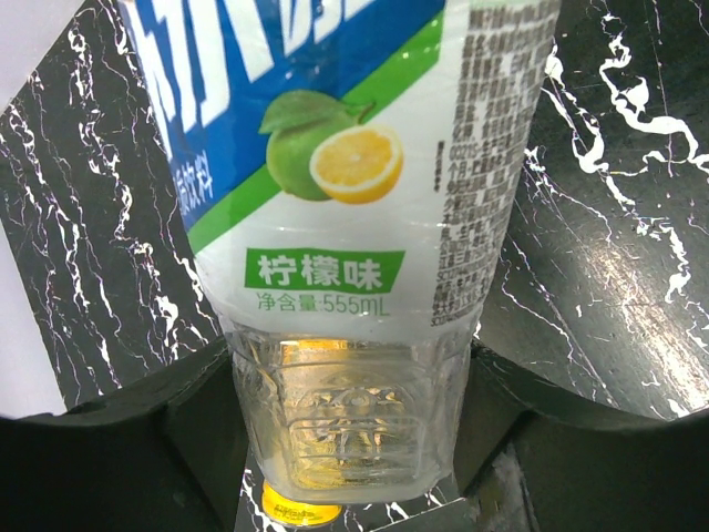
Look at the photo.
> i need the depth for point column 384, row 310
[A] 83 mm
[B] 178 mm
A
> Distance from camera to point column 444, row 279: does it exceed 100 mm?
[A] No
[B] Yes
A
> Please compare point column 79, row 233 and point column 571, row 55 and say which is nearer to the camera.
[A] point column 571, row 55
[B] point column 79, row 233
A
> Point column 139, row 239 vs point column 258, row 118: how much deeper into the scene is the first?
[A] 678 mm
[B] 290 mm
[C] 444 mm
C
